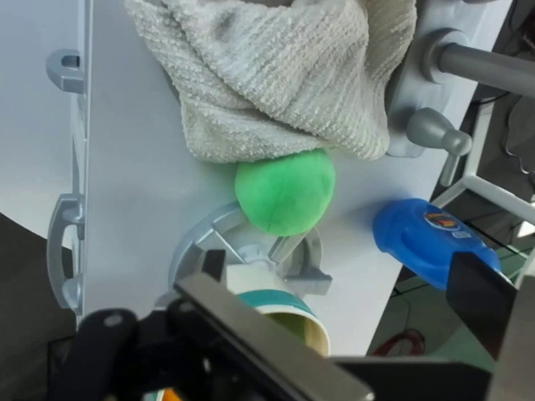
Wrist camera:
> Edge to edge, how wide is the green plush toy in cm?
approx. 6.3 cm
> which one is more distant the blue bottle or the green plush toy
the blue bottle
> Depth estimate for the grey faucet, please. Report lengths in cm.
approx. 24.2 cm
